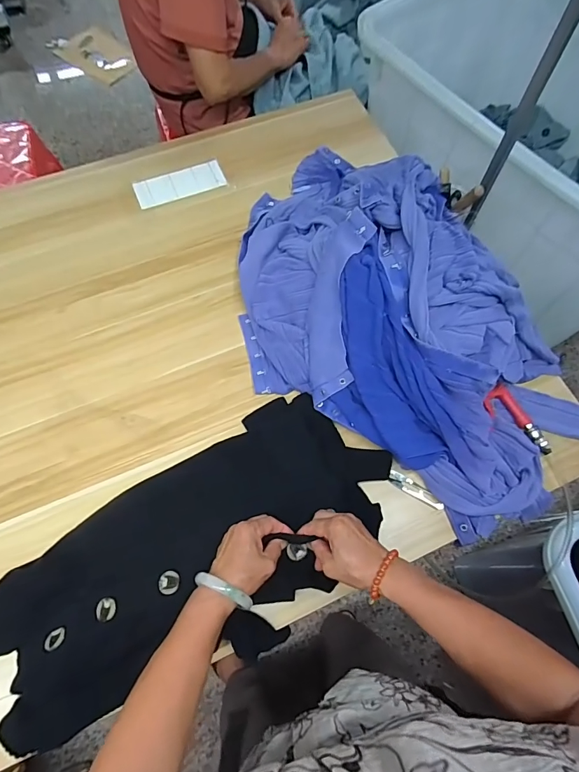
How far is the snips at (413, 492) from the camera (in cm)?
66.3
